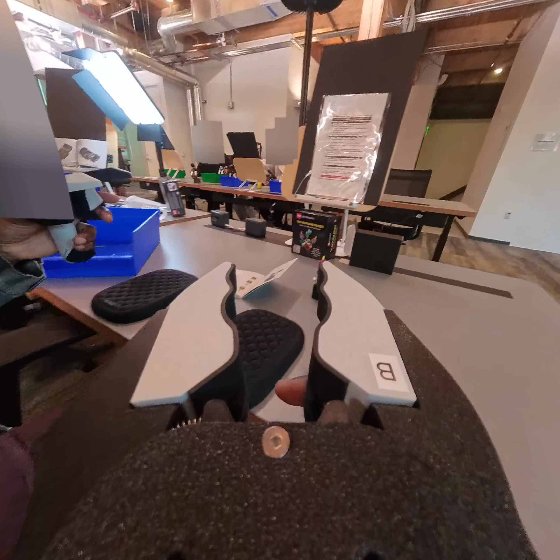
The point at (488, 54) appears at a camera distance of 478 centimetres.
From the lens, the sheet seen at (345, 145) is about 71 centimetres away.
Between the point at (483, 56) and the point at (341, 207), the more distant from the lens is the point at (483, 56).
